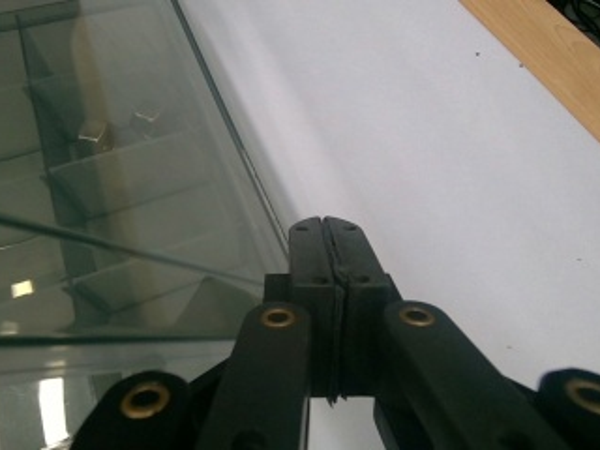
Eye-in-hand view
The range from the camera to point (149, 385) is 57 millimeters.
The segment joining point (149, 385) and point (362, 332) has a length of 40 millimeters.
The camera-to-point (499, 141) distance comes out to 244 millimeters.
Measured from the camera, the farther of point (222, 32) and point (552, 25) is point (552, 25).
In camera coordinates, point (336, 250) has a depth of 93 millimeters.
